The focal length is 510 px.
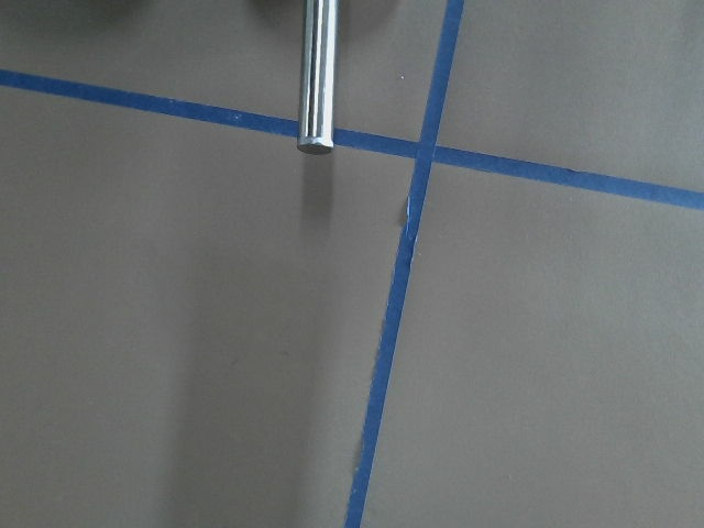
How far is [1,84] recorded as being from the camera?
1.064 feet

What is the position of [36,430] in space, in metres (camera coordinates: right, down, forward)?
(-0.207, 0.110, 0.332)

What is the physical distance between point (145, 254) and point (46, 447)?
0.144 m

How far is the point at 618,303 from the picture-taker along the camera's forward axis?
1.004 ft

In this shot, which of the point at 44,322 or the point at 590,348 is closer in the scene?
the point at 590,348

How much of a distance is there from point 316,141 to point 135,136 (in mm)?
138

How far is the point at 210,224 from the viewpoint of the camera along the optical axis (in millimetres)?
320

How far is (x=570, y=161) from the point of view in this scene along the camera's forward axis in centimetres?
30.4

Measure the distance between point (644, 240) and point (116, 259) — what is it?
326mm

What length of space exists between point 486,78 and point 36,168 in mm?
288

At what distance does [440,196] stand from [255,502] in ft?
0.740

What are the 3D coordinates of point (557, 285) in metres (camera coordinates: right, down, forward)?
(0.123, 0.014, 0.308)

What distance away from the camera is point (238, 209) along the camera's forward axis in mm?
318

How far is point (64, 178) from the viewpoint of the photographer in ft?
1.064

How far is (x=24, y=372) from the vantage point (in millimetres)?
331

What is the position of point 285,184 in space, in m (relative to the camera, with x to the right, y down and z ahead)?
(-0.042, -0.049, 0.316)

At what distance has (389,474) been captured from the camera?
319mm

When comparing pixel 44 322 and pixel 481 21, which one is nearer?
pixel 481 21

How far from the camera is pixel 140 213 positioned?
322 mm

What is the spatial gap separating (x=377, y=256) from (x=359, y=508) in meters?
0.159
